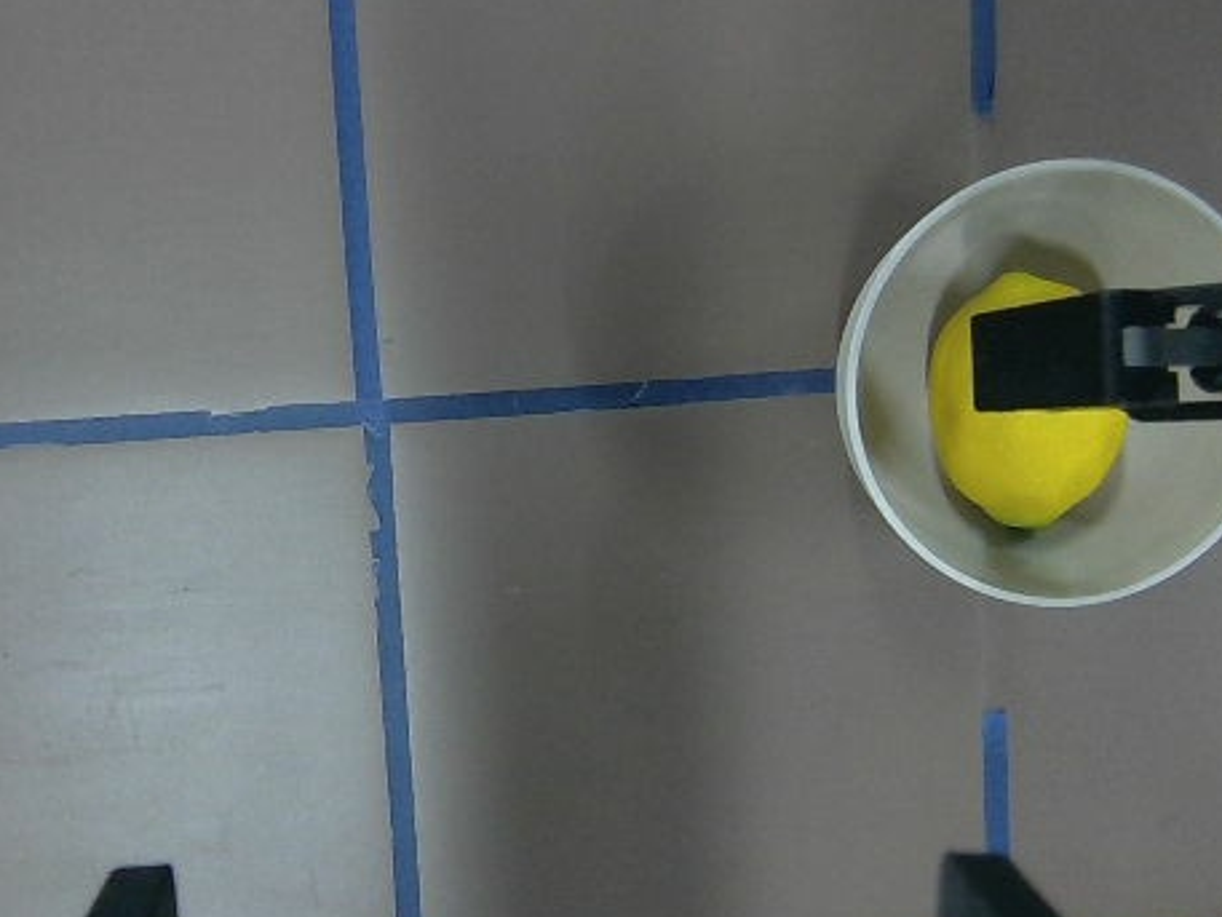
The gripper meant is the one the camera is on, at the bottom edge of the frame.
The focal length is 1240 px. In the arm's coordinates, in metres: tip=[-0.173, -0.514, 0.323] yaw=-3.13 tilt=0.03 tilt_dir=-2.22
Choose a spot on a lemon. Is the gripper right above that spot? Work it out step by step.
Lemon: pixel (1025, 463)
Where the gripper would land: (472, 515)
Gap right in the image ≈ 0.194 m
Gap up in the image ≈ 0.023 m
Image right, in the arm's axes = (cos(yaw), sin(yaw)) = (cos(-3.13), sin(-3.13)) = (-1.000, -0.012)
Image up, in the arm's axes = (-sin(yaw), cos(yaw)) = (0.012, -1.000)
Move = gap right · image right + gap up · image up = 0.194 · (-1.000, -0.012) + 0.023 · (0.012, -1.000) = (-0.194, -0.025) m
Goal = tip + move = (-0.173, -0.514) + (-0.194, -0.025) = (-0.367, -0.539) m
Length of the move = √((-0.194)² + (-0.025)²) = 0.196 m
Lined up (within 0.02 m)? 0.196 ≥ 0.02, so no
